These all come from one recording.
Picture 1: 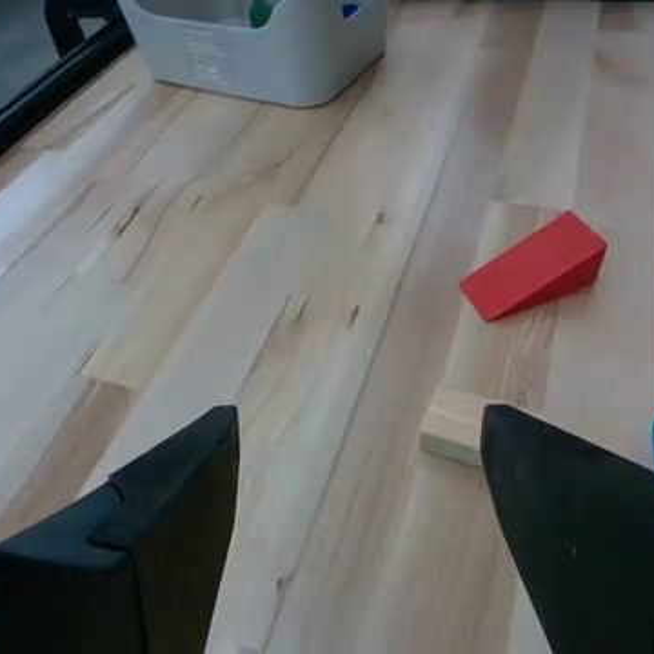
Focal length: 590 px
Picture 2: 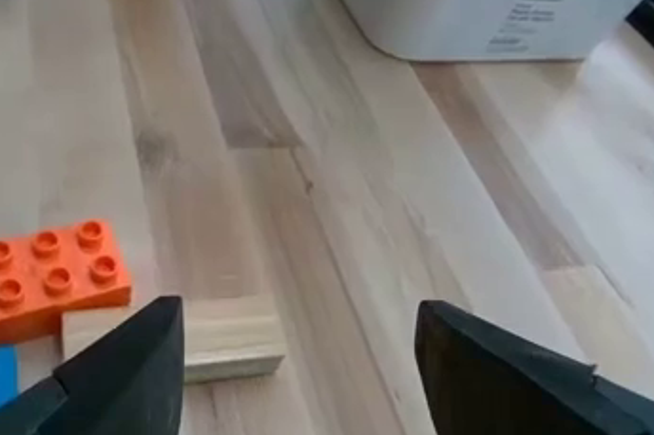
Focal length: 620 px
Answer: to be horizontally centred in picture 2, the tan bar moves right.
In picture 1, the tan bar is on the right.
